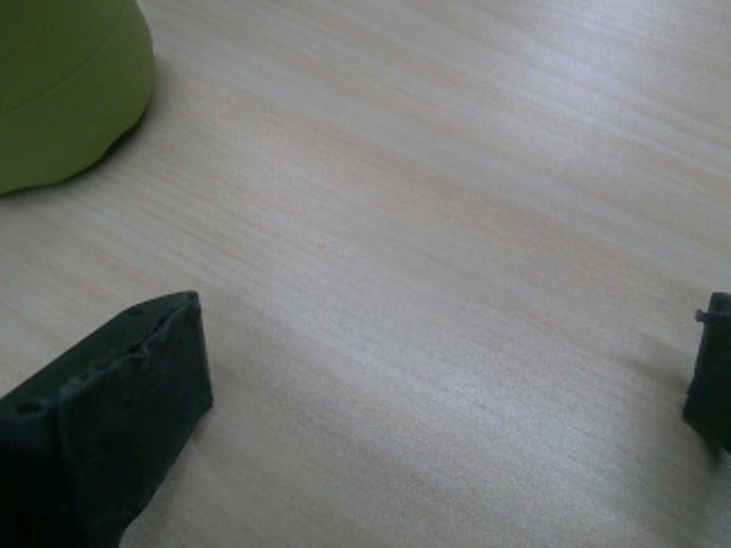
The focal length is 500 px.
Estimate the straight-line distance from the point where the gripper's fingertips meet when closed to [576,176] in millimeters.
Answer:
47

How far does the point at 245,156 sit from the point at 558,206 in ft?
0.255

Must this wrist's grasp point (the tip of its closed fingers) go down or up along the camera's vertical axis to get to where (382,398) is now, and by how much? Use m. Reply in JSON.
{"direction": "down", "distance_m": 0.018}

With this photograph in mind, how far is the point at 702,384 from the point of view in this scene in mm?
76

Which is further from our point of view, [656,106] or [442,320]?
[656,106]

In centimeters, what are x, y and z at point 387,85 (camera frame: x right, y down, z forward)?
(0.6, -5.1, 13.5)

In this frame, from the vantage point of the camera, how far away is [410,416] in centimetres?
9.6

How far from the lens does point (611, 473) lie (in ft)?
0.291

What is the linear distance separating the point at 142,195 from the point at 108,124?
0.056 feet

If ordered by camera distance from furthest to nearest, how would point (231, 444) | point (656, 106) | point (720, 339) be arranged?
point (656, 106) > point (231, 444) > point (720, 339)

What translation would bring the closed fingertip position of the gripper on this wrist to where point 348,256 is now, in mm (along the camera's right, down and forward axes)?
(-21, -10, 1)

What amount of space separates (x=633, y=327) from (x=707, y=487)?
32mm

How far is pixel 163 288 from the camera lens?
11.2cm

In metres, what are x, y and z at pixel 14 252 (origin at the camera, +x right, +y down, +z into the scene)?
(-0.079, -0.005, 0.118)

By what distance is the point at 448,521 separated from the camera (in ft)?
0.286

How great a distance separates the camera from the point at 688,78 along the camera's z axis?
13.1 centimetres

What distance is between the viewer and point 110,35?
109 mm

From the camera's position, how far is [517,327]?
0.335 ft

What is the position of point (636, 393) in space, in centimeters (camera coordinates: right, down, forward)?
(5.4, 2.4, 9.5)

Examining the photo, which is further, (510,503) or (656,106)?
(656,106)

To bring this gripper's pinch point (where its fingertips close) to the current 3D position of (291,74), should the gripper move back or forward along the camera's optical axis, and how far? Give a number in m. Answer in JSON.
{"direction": "forward", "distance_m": 0.028}

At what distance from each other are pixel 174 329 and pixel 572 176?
95 mm

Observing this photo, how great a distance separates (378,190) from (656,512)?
0.087 m

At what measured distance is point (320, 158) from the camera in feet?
0.410

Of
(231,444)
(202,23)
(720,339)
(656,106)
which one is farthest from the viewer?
(202,23)

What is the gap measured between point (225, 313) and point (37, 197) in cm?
5.8

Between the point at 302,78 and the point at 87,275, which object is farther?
the point at 302,78
